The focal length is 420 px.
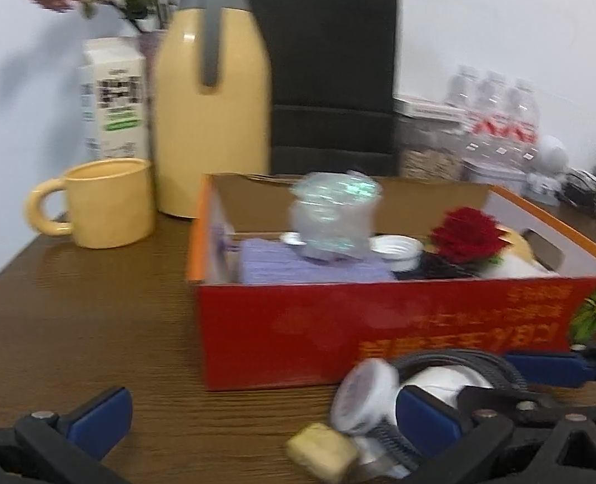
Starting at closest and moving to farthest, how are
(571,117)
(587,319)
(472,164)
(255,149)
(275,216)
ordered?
(587,319) → (275,216) → (255,149) → (472,164) → (571,117)

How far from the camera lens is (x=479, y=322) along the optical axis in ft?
0.762

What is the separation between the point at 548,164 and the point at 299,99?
0.500 meters

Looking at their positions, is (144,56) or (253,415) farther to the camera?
(144,56)

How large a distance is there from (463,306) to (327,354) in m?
0.083

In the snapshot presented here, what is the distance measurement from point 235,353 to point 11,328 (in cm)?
19.5

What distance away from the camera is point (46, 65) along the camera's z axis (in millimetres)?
608

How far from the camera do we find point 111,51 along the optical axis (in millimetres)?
482

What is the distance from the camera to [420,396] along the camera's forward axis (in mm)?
125

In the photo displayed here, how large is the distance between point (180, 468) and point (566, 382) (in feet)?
0.653

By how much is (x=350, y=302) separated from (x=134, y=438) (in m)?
0.134

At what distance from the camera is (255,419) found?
0.208 meters

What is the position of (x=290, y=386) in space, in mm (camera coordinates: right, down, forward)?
(-4, 84, 232)

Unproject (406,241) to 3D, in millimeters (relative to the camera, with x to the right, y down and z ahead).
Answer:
(87, -1, 328)

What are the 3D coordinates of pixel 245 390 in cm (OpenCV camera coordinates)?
(-3.0, 8.6, 22.8)

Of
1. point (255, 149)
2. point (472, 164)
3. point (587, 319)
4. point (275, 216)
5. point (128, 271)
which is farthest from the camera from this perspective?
point (472, 164)

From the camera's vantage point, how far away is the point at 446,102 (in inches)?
27.40

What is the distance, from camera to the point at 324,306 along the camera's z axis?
0.207m

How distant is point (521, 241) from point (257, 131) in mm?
312

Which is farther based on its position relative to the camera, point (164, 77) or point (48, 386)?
point (164, 77)

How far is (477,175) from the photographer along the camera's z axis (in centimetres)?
62.2

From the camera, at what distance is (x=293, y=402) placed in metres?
0.221

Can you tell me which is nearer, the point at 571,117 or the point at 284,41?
the point at 284,41
